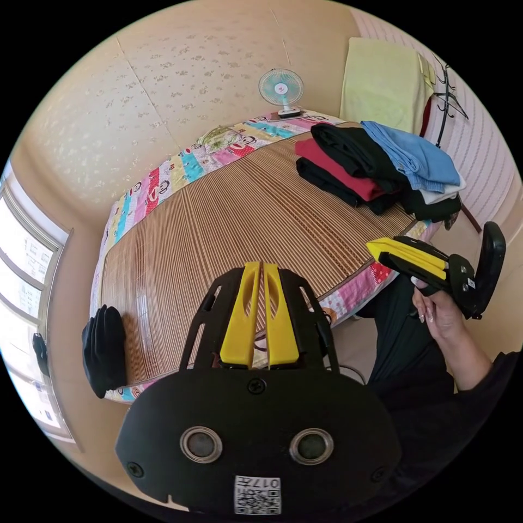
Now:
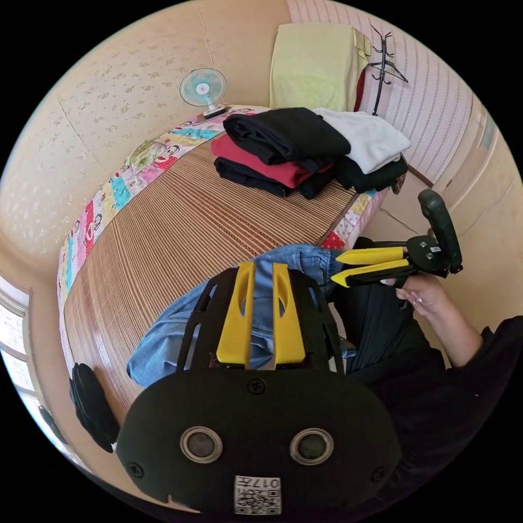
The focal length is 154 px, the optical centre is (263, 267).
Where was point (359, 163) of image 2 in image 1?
[423, 193]
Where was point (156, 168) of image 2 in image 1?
[231, 153]
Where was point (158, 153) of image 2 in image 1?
[233, 140]
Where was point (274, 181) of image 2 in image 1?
[351, 191]
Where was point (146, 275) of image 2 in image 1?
[216, 243]
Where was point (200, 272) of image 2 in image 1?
[273, 254]
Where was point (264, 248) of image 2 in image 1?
[334, 245]
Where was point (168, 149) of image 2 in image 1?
[244, 138]
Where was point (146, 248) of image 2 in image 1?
[219, 221]
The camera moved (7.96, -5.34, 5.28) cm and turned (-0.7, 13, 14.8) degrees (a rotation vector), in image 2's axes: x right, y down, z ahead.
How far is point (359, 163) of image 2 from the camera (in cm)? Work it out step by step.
Match in image 1: (423, 193)
Lens distortion: too large to triangulate
Estimated depth ≈ 33.0 cm
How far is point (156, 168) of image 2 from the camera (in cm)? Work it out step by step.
Match in image 1: (231, 153)
Lens distortion: too large to triangulate
Estimated depth ≈ 67.0 cm
